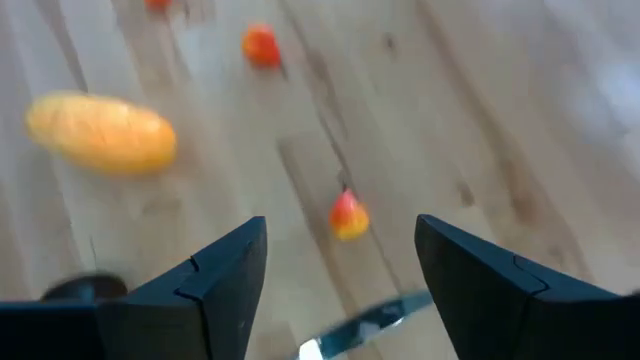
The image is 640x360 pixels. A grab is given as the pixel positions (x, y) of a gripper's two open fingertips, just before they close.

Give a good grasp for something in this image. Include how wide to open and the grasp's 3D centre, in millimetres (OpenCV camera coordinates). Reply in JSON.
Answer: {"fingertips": [[233, 60], [290, 43]], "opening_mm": 50, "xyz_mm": [-47, -108, 279]}

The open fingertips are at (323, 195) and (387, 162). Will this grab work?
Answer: No

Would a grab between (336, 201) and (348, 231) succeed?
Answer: No

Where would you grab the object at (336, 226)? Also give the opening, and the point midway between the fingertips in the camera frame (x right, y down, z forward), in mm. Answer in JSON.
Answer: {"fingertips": [[317, 231], [371, 201]], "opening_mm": 48, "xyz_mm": [21, 29, 254]}

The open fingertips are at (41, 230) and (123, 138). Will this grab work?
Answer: No

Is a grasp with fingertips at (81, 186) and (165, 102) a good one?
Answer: Yes

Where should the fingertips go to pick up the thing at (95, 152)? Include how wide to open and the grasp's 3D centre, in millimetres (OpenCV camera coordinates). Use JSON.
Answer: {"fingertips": [[101, 186], [130, 97]], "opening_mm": 72, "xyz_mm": [-155, -29, 249]}

